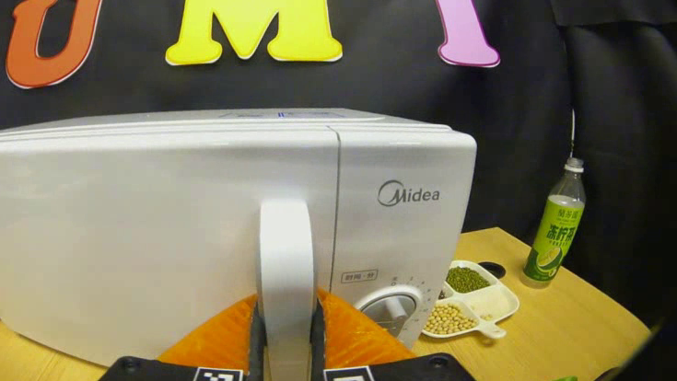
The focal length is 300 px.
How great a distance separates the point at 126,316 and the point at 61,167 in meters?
0.102

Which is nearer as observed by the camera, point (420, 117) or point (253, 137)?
point (253, 137)

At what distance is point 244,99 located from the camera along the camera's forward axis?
482 mm

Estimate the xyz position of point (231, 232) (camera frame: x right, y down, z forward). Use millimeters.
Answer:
(-44, 21, 116)

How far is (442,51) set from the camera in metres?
0.527

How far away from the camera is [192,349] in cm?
8.2

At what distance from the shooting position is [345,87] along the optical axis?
51.7 cm

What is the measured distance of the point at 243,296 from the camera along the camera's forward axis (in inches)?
5.01

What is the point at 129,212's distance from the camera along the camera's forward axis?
105mm

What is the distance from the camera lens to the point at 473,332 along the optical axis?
26.5cm

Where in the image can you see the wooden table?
(570,328)

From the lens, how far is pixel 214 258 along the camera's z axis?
0.388 ft

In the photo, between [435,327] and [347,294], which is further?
[435,327]

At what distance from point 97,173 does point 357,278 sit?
133mm

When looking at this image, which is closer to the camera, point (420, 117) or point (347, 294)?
point (347, 294)

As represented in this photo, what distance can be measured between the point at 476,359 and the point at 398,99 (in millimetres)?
502

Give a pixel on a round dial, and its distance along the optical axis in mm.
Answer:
(391, 308), 143 mm

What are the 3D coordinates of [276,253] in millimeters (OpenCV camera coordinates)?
(-21, 26, 101)

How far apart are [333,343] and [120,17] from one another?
2.143 feet
